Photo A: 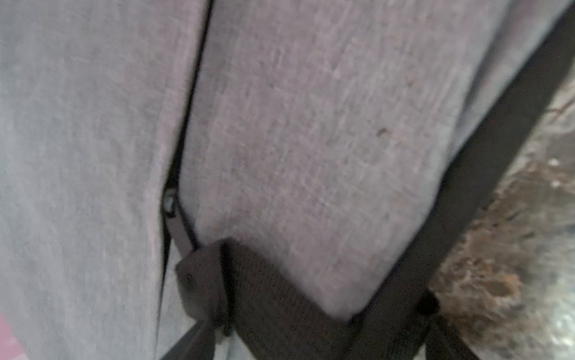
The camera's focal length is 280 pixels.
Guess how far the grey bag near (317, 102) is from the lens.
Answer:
7.5cm
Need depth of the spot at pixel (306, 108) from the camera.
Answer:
7.7cm
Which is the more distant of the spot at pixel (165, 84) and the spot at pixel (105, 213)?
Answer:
the spot at pixel (105, 213)
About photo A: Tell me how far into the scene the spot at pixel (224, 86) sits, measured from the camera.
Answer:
9.2cm
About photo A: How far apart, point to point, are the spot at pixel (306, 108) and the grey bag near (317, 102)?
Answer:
0.4cm
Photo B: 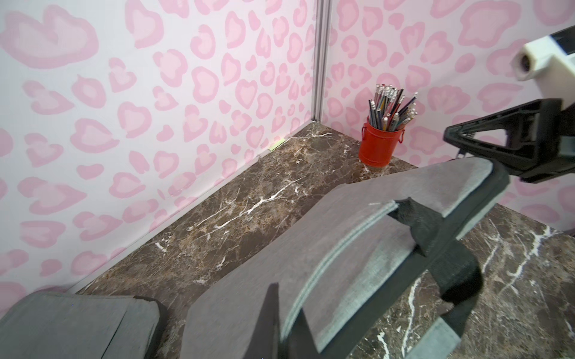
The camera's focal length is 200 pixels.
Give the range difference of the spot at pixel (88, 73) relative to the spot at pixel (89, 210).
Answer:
-8.1cm
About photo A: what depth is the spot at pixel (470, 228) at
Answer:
7.7cm
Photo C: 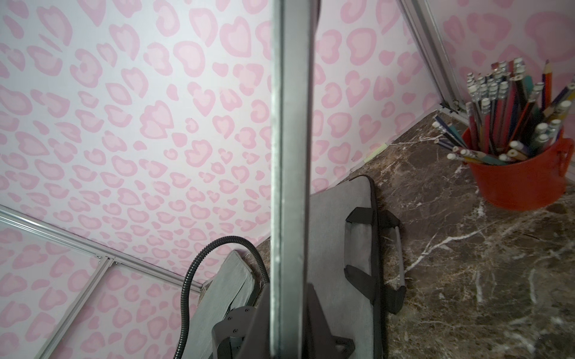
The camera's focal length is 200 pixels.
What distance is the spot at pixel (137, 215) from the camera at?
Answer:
73.2cm
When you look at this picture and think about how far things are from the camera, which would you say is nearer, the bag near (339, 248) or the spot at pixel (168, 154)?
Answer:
the bag near (339, 248)
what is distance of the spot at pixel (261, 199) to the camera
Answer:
71.6cm
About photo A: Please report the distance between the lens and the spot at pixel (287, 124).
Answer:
8.2cm
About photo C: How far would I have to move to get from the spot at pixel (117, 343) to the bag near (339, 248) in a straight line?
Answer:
84.9cm
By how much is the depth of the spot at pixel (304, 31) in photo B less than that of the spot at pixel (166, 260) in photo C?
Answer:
29.2cm
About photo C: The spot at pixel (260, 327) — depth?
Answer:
6.4cm
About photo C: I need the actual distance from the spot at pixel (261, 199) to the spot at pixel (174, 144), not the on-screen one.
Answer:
31.6cm
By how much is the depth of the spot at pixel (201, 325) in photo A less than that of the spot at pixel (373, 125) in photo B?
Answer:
44.2cm
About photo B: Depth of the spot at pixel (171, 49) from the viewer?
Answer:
38.4cm
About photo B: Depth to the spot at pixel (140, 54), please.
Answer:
35.5cm
